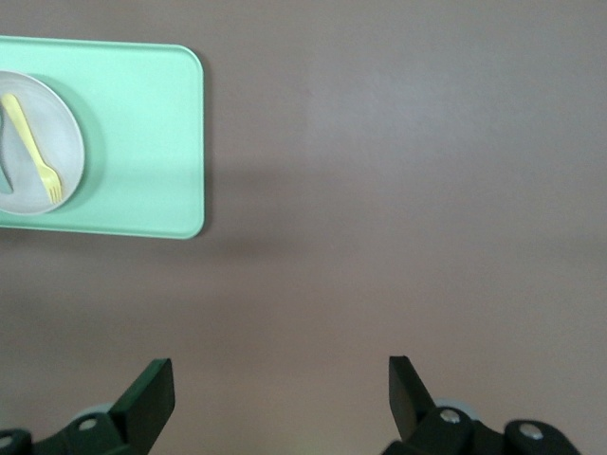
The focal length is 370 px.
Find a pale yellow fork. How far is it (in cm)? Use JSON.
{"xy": [49, 177], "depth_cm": 52.9}
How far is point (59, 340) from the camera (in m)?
0.612
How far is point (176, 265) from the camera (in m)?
0.569
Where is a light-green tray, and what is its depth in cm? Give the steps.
Position in the image: (134, 95)
Endpoints: (101, 42), (101, 232)
Apparent span = 232 - 42 = 190 px
Actual span ≈ 26.9 cm
Distance from the camera = focal length × actual span / apparent span = 370 × 26.9 / 190 = 52.4 cm
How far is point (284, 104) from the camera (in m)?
0.502
